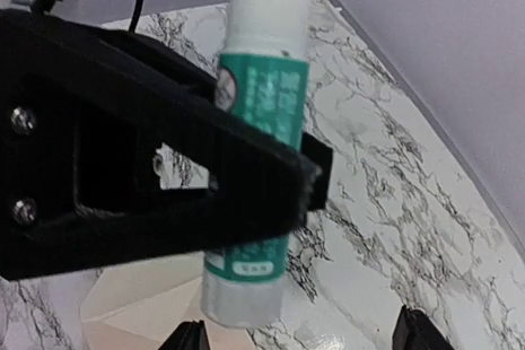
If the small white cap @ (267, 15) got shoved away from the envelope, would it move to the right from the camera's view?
yes

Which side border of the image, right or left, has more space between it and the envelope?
right

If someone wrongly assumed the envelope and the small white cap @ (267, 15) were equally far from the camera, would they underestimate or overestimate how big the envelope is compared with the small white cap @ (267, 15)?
underestimate

